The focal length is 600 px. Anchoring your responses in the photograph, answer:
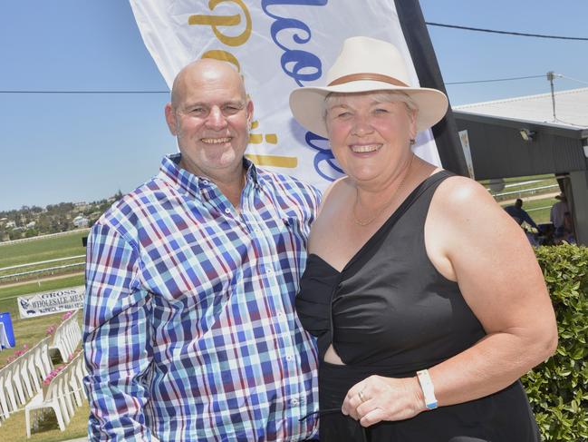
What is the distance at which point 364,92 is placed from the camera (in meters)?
1.78

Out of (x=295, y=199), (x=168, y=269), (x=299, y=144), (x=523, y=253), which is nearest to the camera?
(x=523, y=253)

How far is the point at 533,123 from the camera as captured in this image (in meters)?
10.7

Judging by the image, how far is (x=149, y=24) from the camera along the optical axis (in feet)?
10.8

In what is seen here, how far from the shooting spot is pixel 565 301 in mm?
3609

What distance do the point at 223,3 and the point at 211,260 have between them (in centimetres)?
201

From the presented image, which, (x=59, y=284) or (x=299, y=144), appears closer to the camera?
(x=299, y=144)

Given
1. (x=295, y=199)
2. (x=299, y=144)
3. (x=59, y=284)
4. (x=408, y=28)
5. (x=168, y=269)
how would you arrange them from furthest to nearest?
(x=59, y=284), (x=299, y=144), (x=408, y=28), (x=295, y=199), (x=168, y=269)

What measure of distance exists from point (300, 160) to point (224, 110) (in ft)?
4.85

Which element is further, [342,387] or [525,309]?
[342,387]

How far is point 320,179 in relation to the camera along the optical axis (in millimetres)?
3467

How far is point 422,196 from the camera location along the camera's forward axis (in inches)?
65.4

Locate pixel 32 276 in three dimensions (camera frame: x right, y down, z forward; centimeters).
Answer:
(-2135, 451, 4920)

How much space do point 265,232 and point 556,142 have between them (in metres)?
9.63

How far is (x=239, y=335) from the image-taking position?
5.89 feet

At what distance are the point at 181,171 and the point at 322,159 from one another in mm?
1631

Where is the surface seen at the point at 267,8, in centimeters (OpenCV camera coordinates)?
(-14, -115, 328)

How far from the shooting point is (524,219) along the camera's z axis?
41.3 ft

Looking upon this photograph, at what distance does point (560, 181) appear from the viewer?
506 inches

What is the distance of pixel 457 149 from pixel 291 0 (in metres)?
1.21

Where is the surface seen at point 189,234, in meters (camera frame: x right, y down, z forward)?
(-0.31, 0.04, 1.82)

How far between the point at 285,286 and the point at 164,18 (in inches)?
79.5

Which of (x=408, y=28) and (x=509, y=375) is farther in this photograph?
(x=408, y=28)
